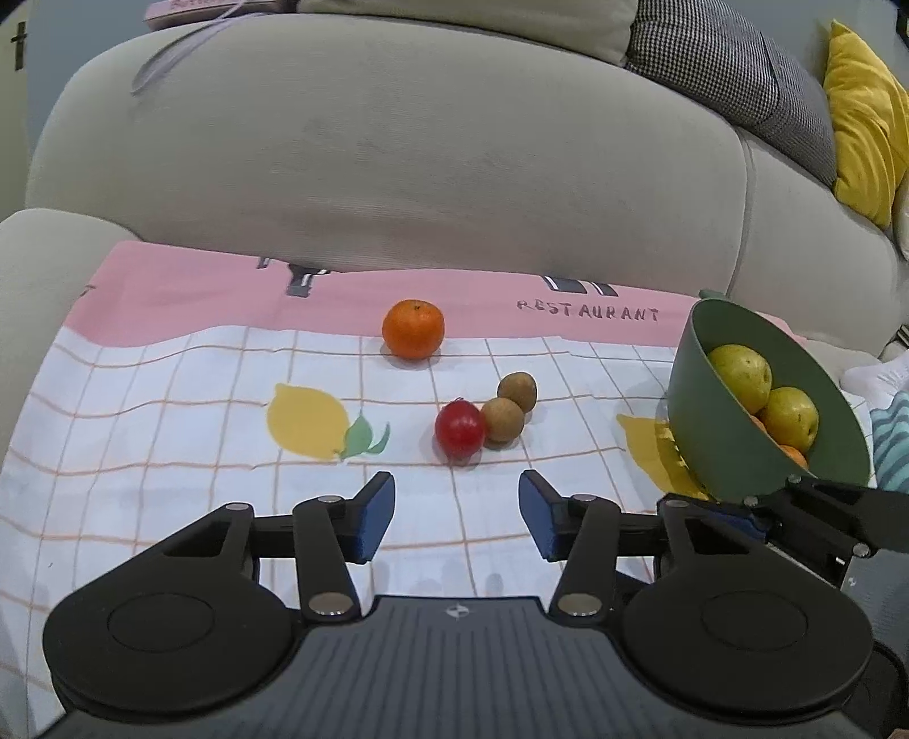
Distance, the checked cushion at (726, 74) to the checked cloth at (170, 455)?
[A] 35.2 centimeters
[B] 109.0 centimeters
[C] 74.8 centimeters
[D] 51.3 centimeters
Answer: C
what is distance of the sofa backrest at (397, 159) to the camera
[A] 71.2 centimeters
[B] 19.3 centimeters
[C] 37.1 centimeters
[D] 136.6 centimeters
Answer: C
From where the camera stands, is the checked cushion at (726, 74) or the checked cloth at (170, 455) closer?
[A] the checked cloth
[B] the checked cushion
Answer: A
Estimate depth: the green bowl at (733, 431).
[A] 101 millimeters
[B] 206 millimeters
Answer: B
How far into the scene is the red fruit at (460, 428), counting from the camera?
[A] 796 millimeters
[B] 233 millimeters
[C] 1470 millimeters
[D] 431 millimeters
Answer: B
